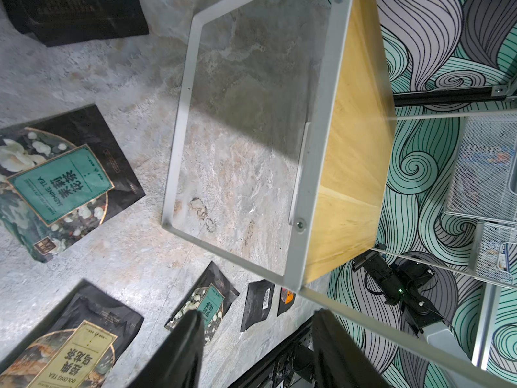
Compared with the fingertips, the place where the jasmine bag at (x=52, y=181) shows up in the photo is higher.
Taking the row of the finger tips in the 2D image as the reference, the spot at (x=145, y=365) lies below it.
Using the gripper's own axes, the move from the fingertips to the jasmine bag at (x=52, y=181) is 14.5 centimeters left, 2.9 centimeters up and 8.0 centimeters forward.
